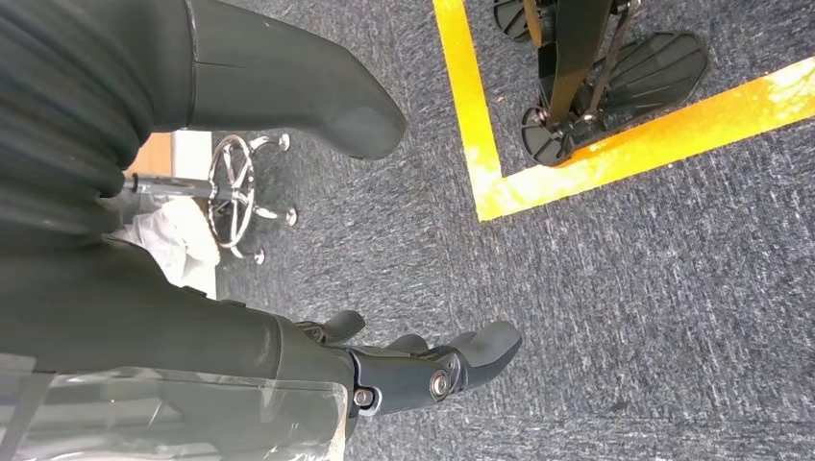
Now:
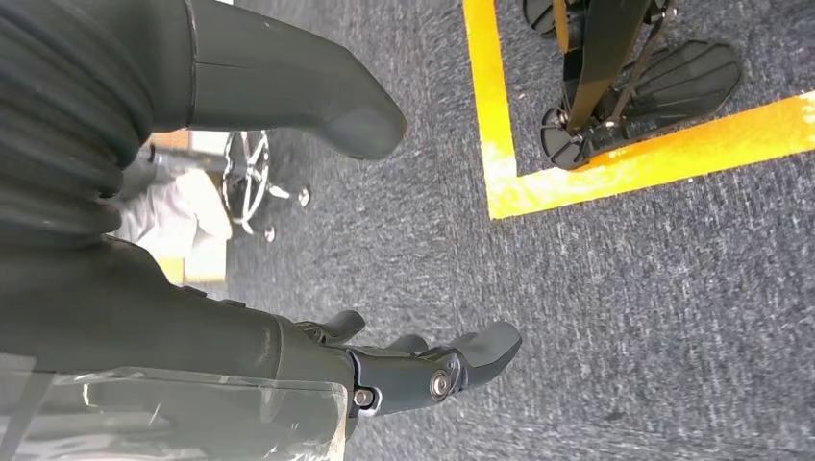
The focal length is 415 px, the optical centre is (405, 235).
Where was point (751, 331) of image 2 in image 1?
[743, 307]
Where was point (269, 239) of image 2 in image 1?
[259, 262]
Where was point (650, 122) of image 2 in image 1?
[626, 113]
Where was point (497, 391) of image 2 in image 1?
[500, 393]
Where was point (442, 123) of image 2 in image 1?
[424, 132]
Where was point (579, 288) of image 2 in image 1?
[572, 281]
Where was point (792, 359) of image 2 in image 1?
[785, 331]
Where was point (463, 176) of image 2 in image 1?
[449, 181]
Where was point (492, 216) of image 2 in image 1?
[481, 218]
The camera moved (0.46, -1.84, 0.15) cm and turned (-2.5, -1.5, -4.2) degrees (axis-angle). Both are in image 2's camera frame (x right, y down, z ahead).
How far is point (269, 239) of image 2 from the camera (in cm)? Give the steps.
Match in image 1: (259, 262)
Lens distortion: small
With the camera's turn undone = (259, 262) rotated by (2.5, 1.5, 4.2) degrees = (270, 233)
Disparity in y = 233 - 239 = -6 px, too small to triangulate
Depth ≈ 139.3 cm
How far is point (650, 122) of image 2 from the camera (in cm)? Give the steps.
Match in image 1: (626, 113)
Lens distortion: small
With the camera's turn undone = (626, 113) rotated by (2.5, 1.5, 4.2) degrees = (653, 109)
Disparity in y = 109 - 122 = -13 px
Pixels from centre = 109 - 235 = -126 px
Depth = (focal length × move down - pixels from centre × move ahead) / disparity = (415 × (-1.84) - (-126) × 0.15) / (-13) = (-763.6 - (-18.9)) / (-13) = -744.7 / (-13) = 57.3 cm
